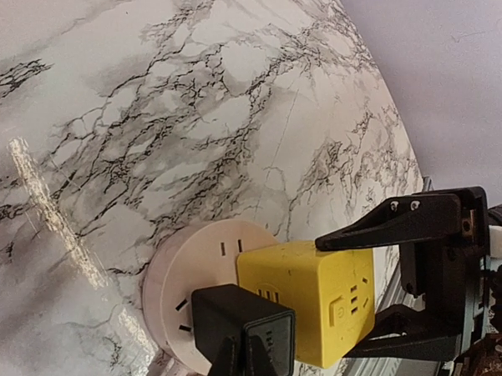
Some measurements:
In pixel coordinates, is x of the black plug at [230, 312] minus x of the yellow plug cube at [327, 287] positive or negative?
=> Negative
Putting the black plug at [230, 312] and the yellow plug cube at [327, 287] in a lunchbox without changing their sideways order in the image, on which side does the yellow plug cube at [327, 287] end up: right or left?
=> Right
